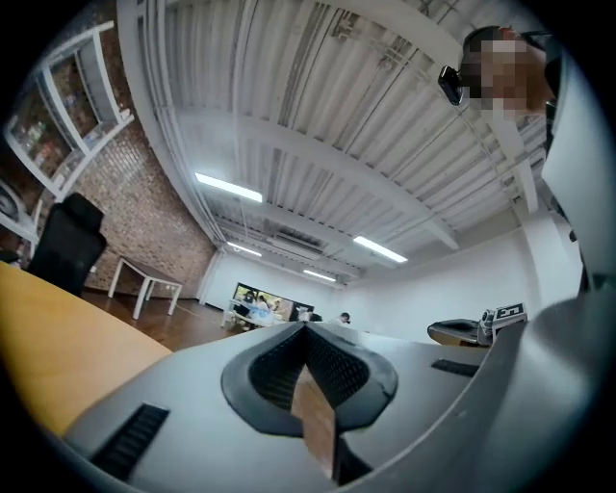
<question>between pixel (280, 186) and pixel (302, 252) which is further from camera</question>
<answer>Pixel (302, 252).</answer>
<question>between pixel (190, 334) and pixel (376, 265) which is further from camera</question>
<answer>Pixel (376, 265).</answer>
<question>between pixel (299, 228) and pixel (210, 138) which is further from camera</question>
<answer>Pixel (299, 228).</answer>
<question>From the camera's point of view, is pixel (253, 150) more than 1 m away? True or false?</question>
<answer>True.</answer>
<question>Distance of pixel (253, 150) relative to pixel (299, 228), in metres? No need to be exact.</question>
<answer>1.7 m.</answer>
